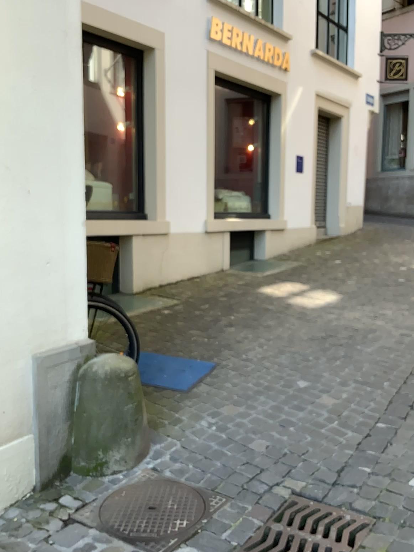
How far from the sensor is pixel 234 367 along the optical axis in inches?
164

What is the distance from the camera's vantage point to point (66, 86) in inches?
105

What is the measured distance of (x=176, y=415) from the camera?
11.3ft

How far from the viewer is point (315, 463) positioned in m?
2.86

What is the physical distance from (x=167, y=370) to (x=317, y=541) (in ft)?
6.46

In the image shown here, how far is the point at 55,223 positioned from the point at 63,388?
2.63ft

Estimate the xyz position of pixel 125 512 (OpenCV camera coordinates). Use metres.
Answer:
(-0.36, 1.03, 2.51)

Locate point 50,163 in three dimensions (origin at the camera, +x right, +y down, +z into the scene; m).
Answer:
(-0.73, -0.52, 2.67)

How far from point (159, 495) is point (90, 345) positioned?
2.74ft

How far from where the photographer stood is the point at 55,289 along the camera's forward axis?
2.74 meters

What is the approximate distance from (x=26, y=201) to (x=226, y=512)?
1.63 meters

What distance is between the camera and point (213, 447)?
3056 millimetres

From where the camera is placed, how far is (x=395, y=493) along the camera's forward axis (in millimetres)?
2574

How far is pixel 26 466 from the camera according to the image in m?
2.64

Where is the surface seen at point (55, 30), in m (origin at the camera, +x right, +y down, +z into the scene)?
(-0.68, -1.11, 2.61)

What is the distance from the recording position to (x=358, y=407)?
3480 millimetres
